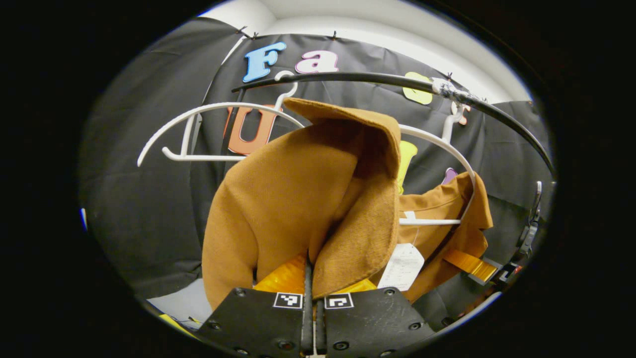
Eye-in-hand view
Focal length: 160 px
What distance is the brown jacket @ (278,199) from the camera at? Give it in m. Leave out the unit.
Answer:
0.095
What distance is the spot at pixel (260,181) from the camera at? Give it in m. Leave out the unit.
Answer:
0.093
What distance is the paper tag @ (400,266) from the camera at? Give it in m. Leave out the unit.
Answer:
0.125
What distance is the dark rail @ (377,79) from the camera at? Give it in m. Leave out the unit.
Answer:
0.139
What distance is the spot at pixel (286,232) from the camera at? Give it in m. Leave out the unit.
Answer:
0.100
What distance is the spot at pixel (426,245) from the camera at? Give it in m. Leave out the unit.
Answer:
0.145
